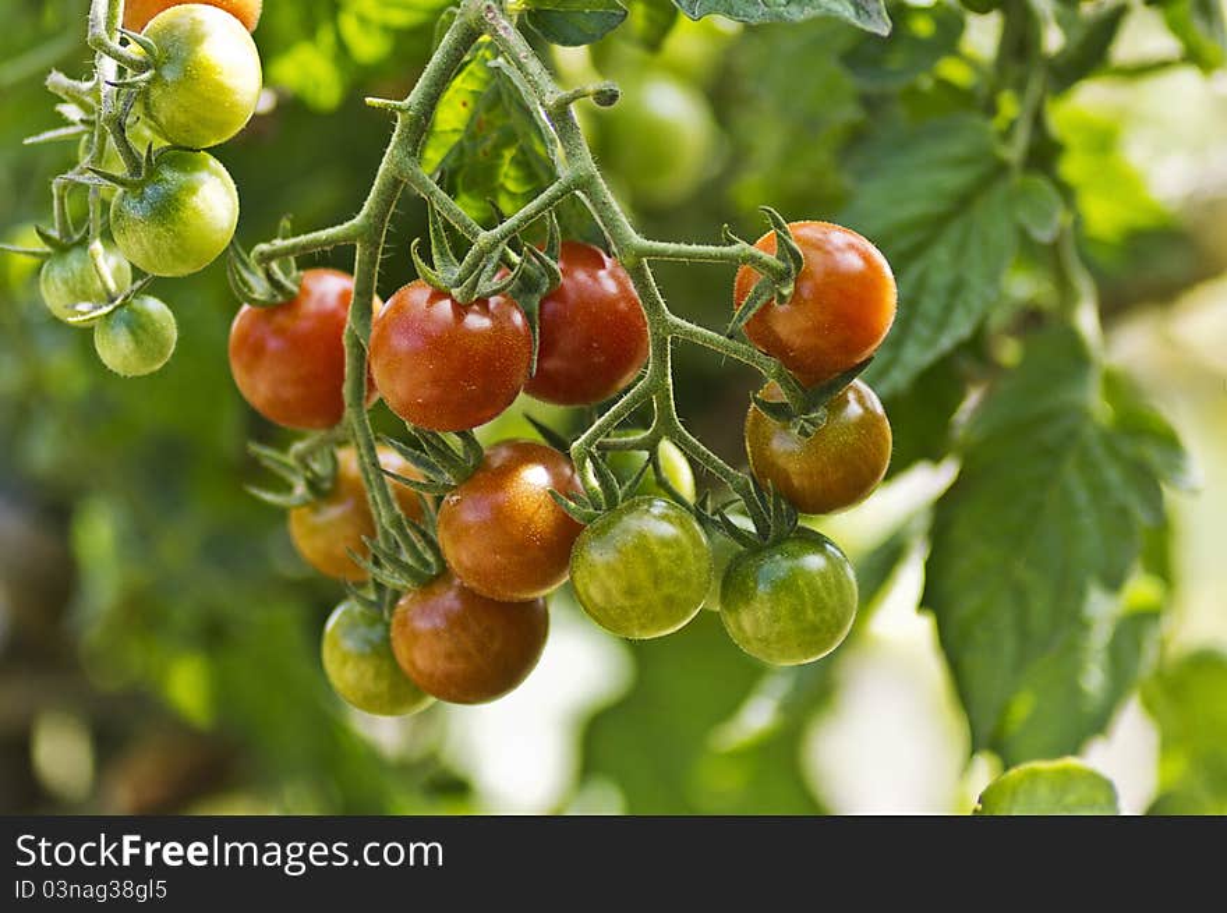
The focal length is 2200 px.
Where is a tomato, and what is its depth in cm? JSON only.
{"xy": [824, 303], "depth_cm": 35.7}
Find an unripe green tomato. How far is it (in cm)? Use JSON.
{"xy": [789, 600], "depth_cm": 36.8}
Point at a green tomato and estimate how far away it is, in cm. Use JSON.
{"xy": [642, 568], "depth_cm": 36.0}
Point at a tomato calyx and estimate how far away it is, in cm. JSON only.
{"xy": [764, 282], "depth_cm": 35.8}
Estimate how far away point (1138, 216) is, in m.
0.617
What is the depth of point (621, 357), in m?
0.381
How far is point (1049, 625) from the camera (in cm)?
46.4
